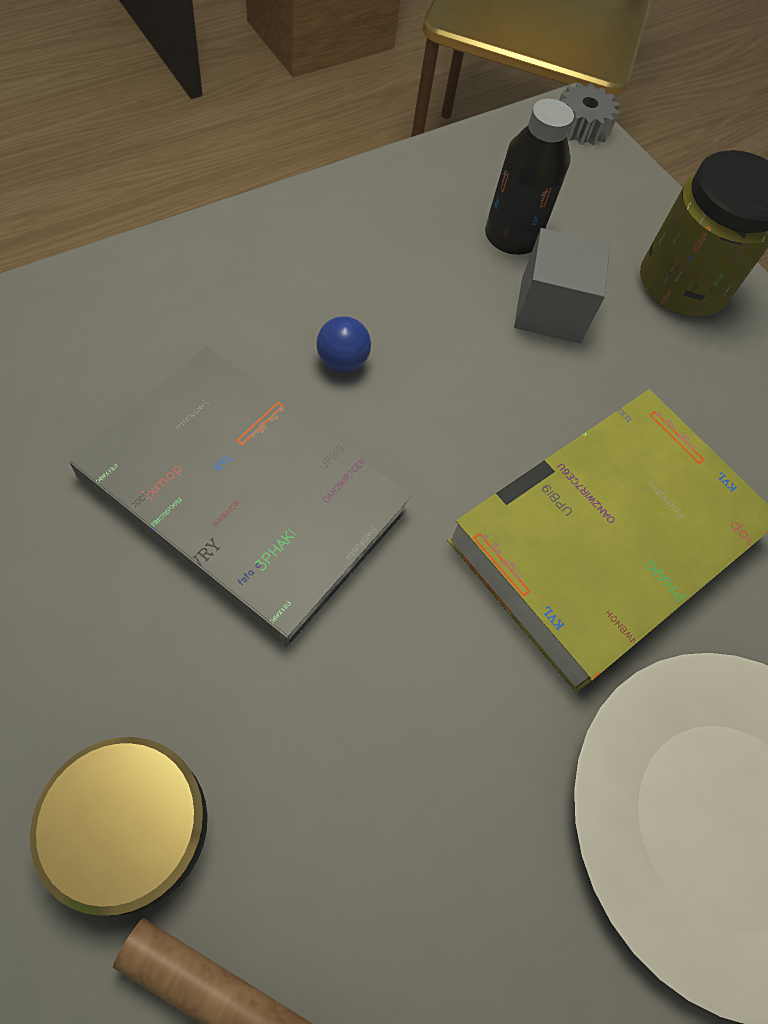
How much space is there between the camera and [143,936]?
381 mm

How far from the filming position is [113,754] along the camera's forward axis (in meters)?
0.406

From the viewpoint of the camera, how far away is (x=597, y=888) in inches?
16.50

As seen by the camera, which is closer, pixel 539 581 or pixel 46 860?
pixel 46 860

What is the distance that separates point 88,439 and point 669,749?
0.426 m

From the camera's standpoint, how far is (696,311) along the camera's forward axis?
62.6cm

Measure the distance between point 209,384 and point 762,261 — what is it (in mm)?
1959

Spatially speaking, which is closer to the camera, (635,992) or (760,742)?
(635,992)

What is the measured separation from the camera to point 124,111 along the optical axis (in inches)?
79.78

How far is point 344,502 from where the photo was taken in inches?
19.80

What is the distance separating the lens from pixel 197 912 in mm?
408

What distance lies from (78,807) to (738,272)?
575 mm

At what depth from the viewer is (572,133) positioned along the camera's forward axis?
71.4 cm

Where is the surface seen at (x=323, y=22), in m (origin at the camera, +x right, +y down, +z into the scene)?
(-0.162, -1.311, 2.070)

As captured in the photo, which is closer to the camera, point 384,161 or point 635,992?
point 635,992

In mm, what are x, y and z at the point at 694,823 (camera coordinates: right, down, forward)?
(182, 182, 453)

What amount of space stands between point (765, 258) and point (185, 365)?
1976 mm
